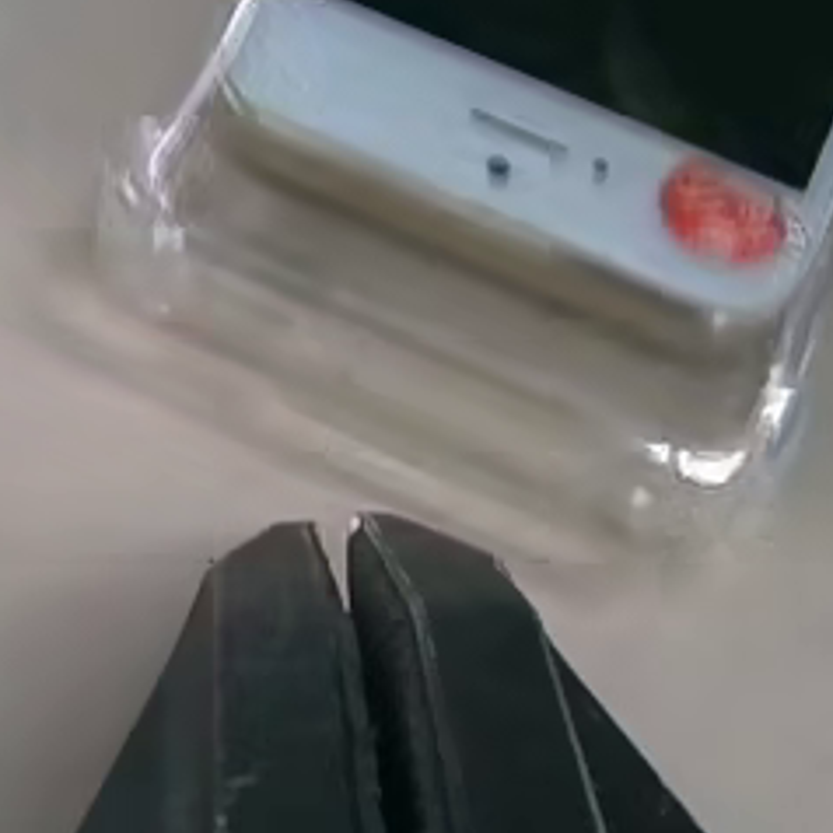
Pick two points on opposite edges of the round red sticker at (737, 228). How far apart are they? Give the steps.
Actual span ≈ 1.0 cm
Opposite edges: (662, 188), (779, 250)
Span in pixels = √((779 − 662)² + (250 − 188)²) = 132 px
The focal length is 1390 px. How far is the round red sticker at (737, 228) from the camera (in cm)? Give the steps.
Distance from the camera = focal length × actual span / span in pixels = 1390 × 1.0 / 132 = 10.5 cm
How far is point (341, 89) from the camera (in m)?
0.114
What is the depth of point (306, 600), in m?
0.083
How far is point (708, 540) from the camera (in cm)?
10.7
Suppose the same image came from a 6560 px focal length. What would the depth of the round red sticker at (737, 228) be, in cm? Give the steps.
Distance from the camera = focal length × actual span / span in pixels = 6560 × 1.0 / 132 = 49.7 cm
